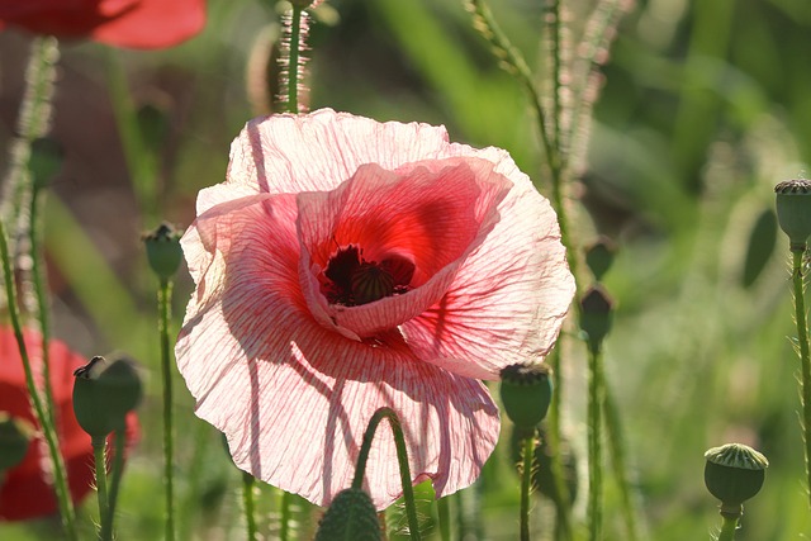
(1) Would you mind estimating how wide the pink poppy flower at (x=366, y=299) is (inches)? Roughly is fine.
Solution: 3in, roughly.
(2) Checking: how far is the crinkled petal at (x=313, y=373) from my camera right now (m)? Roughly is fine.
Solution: About 0.36m.
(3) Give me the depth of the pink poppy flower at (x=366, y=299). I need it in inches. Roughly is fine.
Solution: 15in or so.
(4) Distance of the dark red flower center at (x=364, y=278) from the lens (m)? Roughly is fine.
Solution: That's 0.39m.
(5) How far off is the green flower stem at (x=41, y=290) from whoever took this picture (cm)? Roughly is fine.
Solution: Somewhere near 44cm.
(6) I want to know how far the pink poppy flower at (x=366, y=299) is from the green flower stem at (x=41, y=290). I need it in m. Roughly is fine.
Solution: About 0.09m apart.
